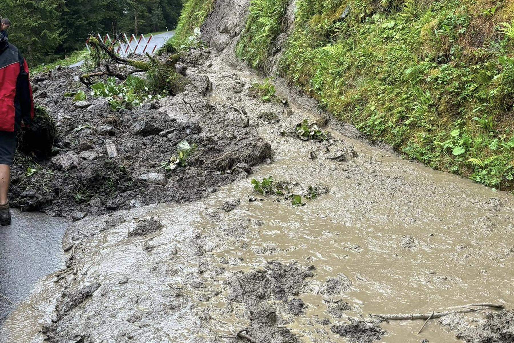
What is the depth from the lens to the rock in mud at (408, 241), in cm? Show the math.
Edges: (400, 241), (415, 241)
Actual size parallel to the image plane ≈ 17.5 cm
Size in the image = 415 - 400 = 15 px
Focal length ≈ 370 px
Distance = focal length × actual size / size in the image = 370 × 17.5 / 15 = 431.7 cm
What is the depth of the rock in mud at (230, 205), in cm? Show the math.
Edges: (221, 209), (240, 199)
Actual size parallel to the image plane ≈ 30.3 cm
Size in the image = √((240 - 221)² + (209 - 199)²) = 21 px
Distance = focal length × actual size / size in the image = 370 × 30.3 / 21 = 533.9 cm
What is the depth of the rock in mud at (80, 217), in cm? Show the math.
Edges: (71, 218), (86, 213)
Actual size parallel to the image plane ≈ 21.7 cm
Size in the image = √((86 - 71)² + (218 - 213)²) = 16 px
Distance = focal length × actual size / size in the image = 370 × 21.7 / 16 = 501.8 cm
